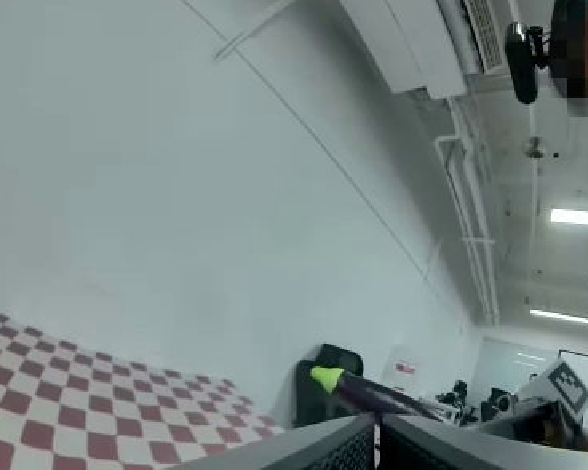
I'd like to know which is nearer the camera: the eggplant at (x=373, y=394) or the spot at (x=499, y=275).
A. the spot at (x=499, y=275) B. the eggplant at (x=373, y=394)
B
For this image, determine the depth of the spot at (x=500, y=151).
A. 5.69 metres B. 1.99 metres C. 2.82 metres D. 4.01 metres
B
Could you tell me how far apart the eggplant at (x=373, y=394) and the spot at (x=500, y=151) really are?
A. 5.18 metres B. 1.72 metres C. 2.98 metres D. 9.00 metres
C
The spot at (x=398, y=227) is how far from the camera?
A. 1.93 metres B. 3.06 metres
A
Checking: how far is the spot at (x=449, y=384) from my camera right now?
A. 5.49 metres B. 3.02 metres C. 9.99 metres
B
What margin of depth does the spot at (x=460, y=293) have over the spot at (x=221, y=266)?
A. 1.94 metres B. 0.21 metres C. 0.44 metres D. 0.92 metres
A
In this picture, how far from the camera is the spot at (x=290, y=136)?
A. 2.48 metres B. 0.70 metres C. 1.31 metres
C
